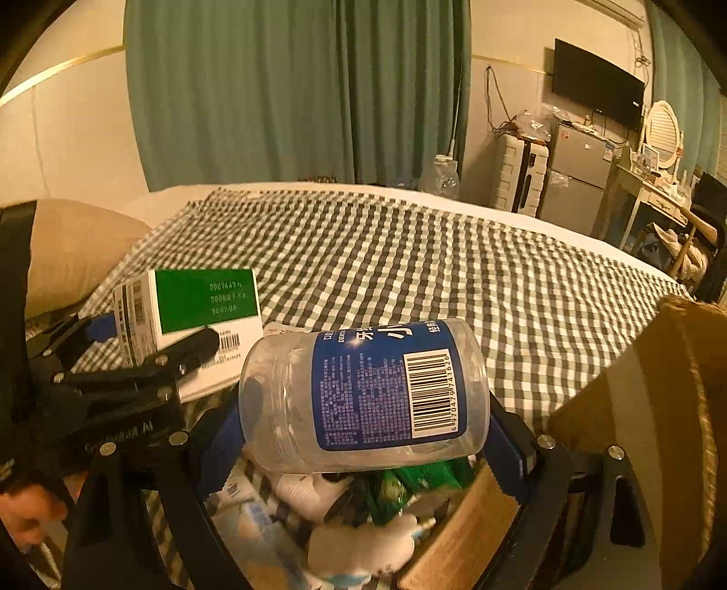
Input: The spot at pixel column 275, row 226 is how far from the camera? Spell it out.
Output: forty-two centimetres
Input: Where along the depth axis is the blue label at column 364, row 390, counting from the camera? Spell it out.
Output: nine centimetres
Input: what depth is the open brown cardboard carton at column 459, row 536 at
Spell it out.
Output: twelve centimetres
Input: Need the farther of the spot at pixel column 263, row 314 and the spot at pixel column 226, row 280 from the camera.
Output: the spot at pixel column 263, row 314
Input: What's the depth of the spot at pixel column 324, row 97 in this frame? Spell it out.
Output: one hundred fifty-two centimetres
Input: What's the spatial distance between the open brown cardboard carton at column 459, row 536 and the blue label at column 364, row 390? Spell it out.
Output: thirteen centimetres
Input: Estimate depth: the spot at pixel column 505, row 228. Spell it out.
Output: thirty-nine centimetres
Input: What distance separates the spot at pixel column 233, row 203 from the camera? Spell it out.
Output: fifty centimetres
